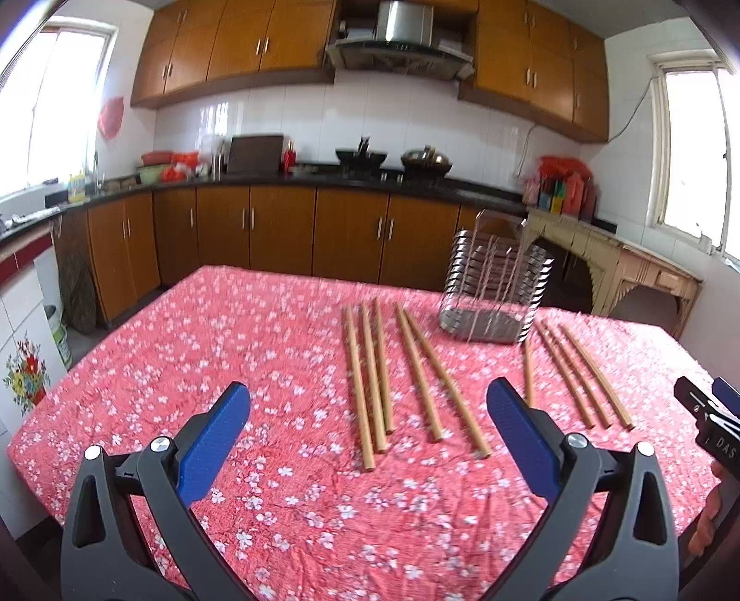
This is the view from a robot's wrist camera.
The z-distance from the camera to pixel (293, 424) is 21 cm.
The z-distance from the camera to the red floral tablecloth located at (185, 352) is 26 cm.
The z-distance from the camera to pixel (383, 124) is 162 cm.
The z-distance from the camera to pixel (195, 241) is 144 cm.
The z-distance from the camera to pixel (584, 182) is 139 cm.
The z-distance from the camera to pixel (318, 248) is 145 cm.
